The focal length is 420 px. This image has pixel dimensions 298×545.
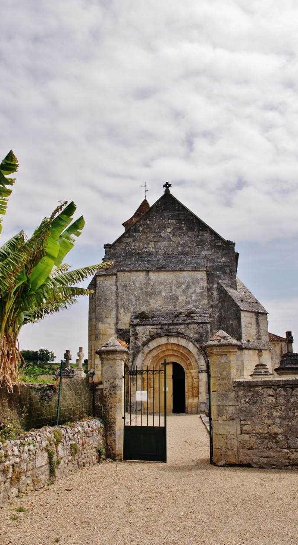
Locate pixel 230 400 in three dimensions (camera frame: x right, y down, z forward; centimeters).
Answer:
(156, 245, 806)

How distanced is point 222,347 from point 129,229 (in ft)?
36.6

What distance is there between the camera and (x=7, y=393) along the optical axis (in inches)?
250

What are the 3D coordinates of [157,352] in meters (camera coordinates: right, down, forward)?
(0.33, 3.21, 16.93)

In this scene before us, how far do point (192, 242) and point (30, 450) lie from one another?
1349 cm

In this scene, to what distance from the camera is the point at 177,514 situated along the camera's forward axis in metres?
5.21

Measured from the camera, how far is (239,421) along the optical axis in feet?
26.1

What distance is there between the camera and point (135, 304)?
17.7 metres

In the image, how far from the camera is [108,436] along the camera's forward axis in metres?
8.69

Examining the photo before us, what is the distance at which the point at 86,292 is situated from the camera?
9040 millimetres

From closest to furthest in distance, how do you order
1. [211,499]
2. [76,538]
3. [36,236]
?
[76,538]
[211,499]
[36,236]

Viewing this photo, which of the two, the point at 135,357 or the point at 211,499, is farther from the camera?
the point at 135,357

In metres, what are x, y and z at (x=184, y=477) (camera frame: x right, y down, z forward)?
(0.60, 3.47, 7.09)

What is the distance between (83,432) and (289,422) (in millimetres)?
3812

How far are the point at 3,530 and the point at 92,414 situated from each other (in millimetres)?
4300

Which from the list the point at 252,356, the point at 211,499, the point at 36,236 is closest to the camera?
the point at 211,499

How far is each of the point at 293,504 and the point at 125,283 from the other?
1300 centimetres

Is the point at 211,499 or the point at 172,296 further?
the point at 172,296

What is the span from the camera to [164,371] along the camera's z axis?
8.12 m

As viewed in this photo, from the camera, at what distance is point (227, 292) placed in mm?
17205

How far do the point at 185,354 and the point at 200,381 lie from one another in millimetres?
1253

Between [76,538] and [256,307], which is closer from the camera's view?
[76,538]

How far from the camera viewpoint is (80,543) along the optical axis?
434 centimetres
